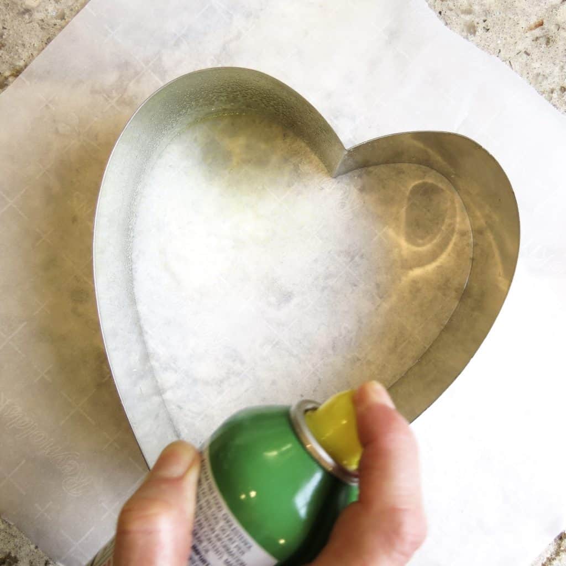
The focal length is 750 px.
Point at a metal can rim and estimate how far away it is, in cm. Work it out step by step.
Pixel: (315, 444)
Edge pixels: (292, 405), (350, 485)
Size in pixels = sqrt((350 - 292)^2 + (485 - 405)^2) = 99 px
Physical size: about 3.2 cm
Depth = focal length * physical size / size in pixels = 750 * 3.2 / 99 = 24.2 cm
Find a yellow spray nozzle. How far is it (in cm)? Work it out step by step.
Pixel: (337, 429)
Edge pixels: (329, 399), (350, 470)
Size in pixels = sqrt((350 - 329)^2 + (470 - 399)^2) = 74 px
Physical size: about 2.5 cm
Depth = focal length * physical size / size in pixels = 750 * 2.5 / 74 = 25.3 cm
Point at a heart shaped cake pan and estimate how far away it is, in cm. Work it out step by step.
Pixel: (291, 254)
Edge pixels: (94, 254), (515, 254)
Size in pixels = 515 - 94 = 421 px
Physical size: about 21.8 cm
Depth = focal length * physical size / size in pixels = 750 * 21.8 / 421 = 38.8 cm
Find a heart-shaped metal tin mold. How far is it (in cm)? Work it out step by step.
Pixel: (338, 162)
Edge pixels: (97, 216), (518, 237)
Size in pixels = sqrt((518 - 97)^2 + (237 - 216)^2) = 422 px
Physical size: about 21.2 cm
Depth = focal length * physical size / size in pixels = 750 * 21.2 / 422 = 37.7 cm
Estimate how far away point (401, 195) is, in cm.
39.9
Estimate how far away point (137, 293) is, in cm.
38.1
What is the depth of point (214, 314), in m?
0.38
